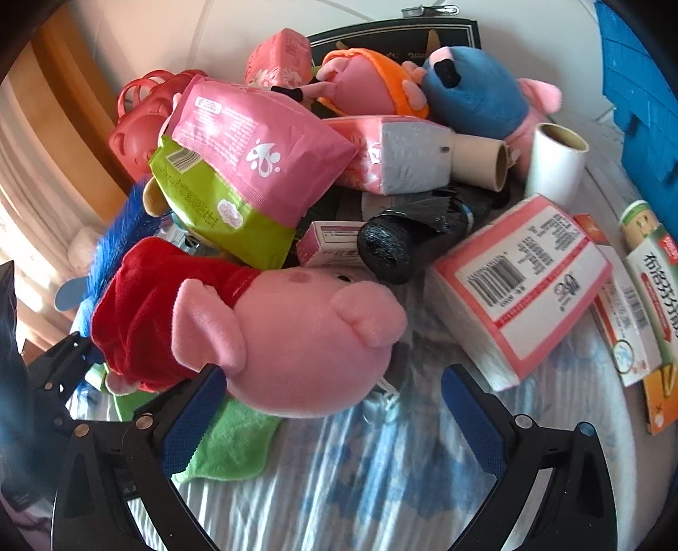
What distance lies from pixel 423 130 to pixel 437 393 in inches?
5.91

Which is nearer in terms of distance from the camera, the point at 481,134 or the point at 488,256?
the point at 488,256

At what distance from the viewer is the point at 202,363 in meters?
0.103

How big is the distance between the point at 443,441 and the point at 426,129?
175 millimetres

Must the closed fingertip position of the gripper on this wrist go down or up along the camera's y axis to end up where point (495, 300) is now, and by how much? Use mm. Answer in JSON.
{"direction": "up", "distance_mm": 31}

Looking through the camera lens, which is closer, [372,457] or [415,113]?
[372,457]

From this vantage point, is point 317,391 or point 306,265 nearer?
point 317,391

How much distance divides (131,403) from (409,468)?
21.8 cm

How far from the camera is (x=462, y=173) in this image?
0.153 m

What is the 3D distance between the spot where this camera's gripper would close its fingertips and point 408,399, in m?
0.051

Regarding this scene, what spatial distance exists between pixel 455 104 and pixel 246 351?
217 mm

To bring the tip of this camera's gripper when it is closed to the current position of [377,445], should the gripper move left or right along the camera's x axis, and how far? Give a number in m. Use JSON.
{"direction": "right", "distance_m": 0.023}

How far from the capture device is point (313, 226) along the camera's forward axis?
129mm

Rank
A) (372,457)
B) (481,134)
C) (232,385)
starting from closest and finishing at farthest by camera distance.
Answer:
(232,385) < (372,457) < (481,134)

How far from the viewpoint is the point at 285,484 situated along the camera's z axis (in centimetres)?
12.7

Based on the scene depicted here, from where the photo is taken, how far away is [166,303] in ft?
0.373

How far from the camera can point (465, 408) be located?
0.081 m

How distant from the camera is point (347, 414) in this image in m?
0.144

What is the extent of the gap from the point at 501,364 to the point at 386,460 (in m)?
0.081

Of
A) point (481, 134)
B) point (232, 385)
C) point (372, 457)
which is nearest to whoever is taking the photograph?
point (232, 385)

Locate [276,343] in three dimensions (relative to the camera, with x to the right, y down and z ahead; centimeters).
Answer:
(-2.3, 2.2, 10.4)

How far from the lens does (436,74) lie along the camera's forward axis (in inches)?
5.38

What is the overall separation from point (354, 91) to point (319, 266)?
0.496 feet

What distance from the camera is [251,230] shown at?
0.436 feet

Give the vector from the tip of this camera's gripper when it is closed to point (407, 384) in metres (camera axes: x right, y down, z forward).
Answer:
(0.042, 0.020, 0.014)

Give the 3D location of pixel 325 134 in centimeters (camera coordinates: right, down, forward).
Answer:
(-0.4, -7.6, 11.3)

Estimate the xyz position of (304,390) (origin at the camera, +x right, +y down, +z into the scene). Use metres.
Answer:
(-0.013, 0.042, 0.103)
